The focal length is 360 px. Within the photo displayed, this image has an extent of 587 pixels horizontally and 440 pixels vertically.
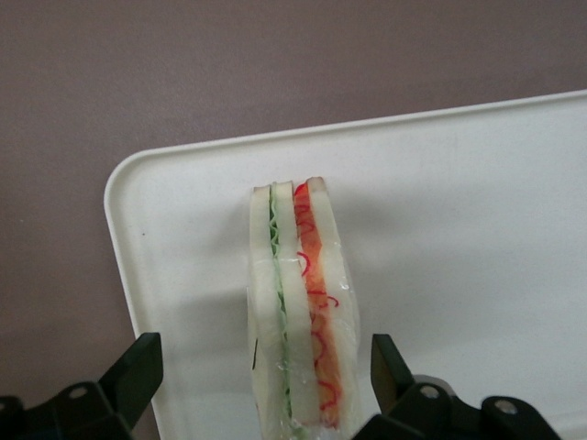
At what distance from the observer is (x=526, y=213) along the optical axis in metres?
0.256

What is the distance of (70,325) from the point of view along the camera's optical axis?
9.60 inches

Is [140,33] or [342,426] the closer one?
[342,426]

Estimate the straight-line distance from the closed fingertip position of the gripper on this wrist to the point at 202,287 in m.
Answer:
0.097

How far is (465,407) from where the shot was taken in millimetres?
104

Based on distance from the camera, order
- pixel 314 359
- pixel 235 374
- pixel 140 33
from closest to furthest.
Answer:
pixel 314 359
pixel 140 33
pixel 235 374

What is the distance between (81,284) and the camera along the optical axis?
0.240 m

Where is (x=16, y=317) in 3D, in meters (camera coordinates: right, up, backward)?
(-0.189, -0.063, -0.240)

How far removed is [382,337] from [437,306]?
0.142m

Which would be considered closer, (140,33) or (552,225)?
(140,33)

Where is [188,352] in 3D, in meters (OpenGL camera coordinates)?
(-0.076, -0.091, -0.251)

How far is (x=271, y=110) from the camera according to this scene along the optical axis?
0.760 feet

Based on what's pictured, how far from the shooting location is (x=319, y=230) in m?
0.170

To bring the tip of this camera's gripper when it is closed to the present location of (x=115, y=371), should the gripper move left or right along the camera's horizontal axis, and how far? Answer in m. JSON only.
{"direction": "left", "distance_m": 0.047}

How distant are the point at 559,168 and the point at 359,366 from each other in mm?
204

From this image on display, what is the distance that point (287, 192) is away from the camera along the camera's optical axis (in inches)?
7.75

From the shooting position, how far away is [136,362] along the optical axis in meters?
0.124

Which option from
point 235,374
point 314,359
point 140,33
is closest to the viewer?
point 314,359

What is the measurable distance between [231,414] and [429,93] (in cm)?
26.8

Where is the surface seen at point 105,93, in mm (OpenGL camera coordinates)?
(-120, 83, -222)

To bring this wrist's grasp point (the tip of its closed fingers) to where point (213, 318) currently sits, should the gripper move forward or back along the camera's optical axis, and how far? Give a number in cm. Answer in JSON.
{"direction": "forward", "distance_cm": 8.5}

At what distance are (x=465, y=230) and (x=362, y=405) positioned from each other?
15.3 centimetres

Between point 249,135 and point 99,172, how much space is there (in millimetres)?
100

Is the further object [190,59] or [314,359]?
[190,59]

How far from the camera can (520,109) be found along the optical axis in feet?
0.799

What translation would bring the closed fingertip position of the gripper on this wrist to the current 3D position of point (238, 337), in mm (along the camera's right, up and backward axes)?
(-28, -28, -89)

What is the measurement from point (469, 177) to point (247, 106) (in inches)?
6.30
